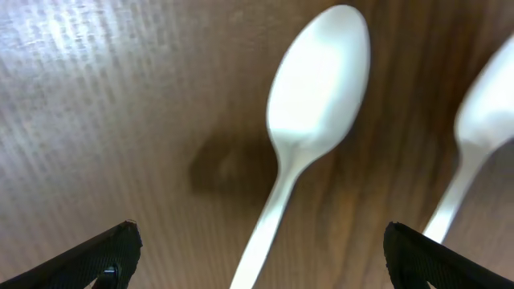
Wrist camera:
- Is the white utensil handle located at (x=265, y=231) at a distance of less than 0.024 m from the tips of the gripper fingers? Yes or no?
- No.
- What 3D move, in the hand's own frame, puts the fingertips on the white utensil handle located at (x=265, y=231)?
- 0.004 m to the right, 0.027 m down, 0.030 m forward.
